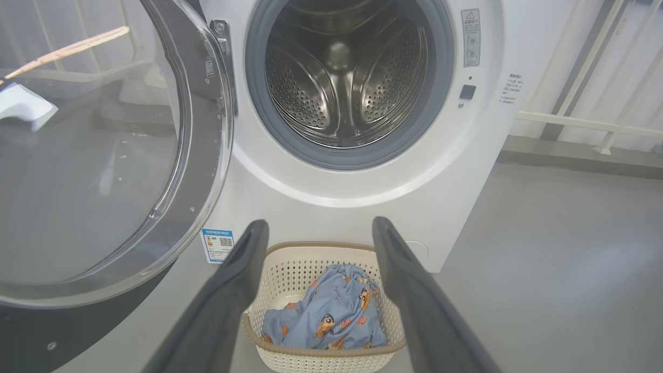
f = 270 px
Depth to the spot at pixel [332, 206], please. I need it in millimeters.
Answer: 537
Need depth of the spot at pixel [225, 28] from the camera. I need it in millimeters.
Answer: 363
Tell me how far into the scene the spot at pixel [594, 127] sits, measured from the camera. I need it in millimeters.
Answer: 1316
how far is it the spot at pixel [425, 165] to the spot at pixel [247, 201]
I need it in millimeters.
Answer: 348
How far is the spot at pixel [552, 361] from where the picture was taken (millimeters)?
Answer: 525
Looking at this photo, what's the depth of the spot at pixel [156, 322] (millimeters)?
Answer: 515
